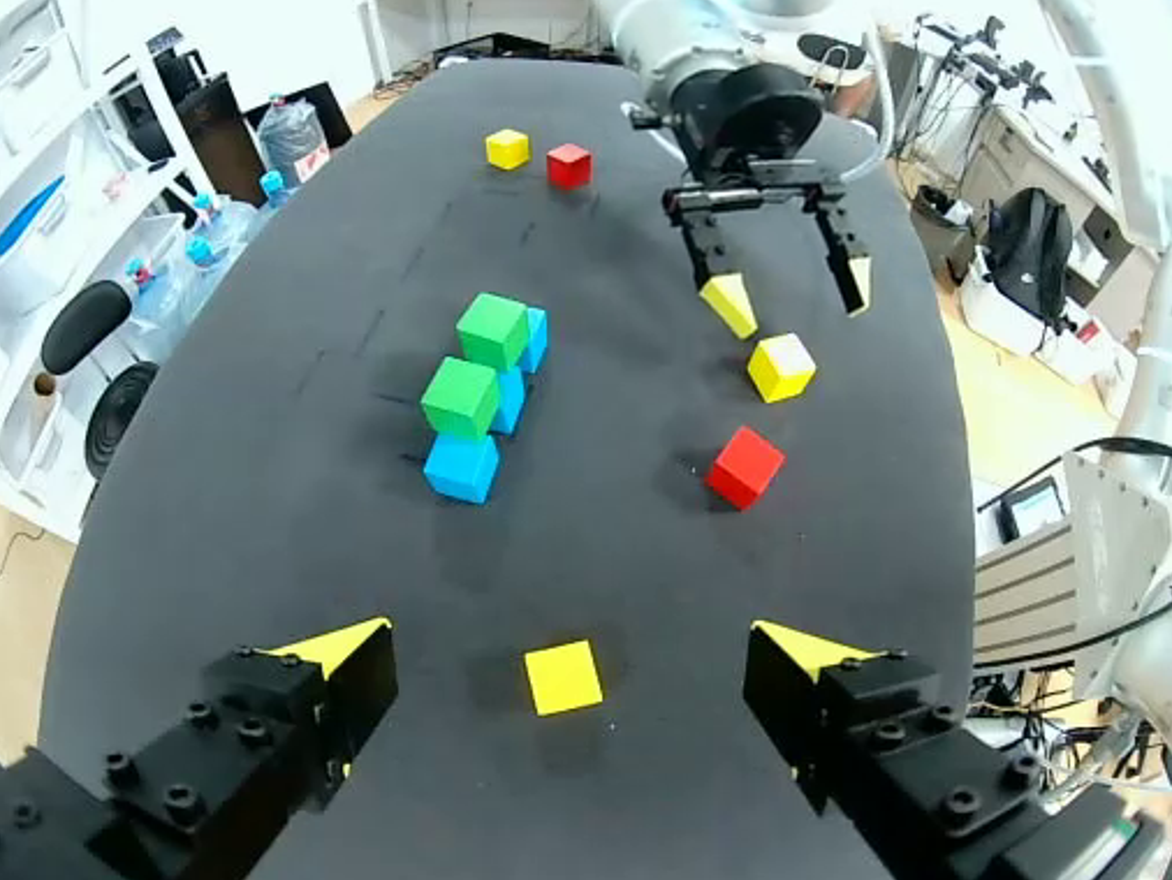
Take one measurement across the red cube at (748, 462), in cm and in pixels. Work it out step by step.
Actual size: about 4.1 cm
Edges: (722, 497), (766, 440)
Apparent size = sqrt((766 - 722)^2 + (497 - 440)^2) = 72 px
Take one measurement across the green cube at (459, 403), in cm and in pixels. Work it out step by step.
Actual size: about 3.8 cm
Edges: (452, 433), (469, 362)
Apparent size = sqrt((469 - 452)^2 + (433 - 362)^2) = 73 px
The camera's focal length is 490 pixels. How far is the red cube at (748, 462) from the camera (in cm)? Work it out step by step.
Distance from the camera = focal length * actual size / apparent size = 490 * 4.1 / 72 = 27.9 cm
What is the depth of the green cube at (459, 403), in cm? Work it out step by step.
Distance from the camera = focal length * actual size / apparent size = 490 * 3.8 / 73 = 25.5 cm
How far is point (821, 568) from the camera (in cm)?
25.6
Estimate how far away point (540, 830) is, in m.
0.196
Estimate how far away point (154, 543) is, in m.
0.261
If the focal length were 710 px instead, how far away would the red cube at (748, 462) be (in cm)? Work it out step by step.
Distance from the camera = focal length * actual size / apparent size = 710 * 4.1 / 72 = 40.4 cm
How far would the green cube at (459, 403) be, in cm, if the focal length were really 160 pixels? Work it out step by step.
Distance from the camera = focal length * actual size / apparent size = 160 * 3.8 / 73 = 8.3 cm
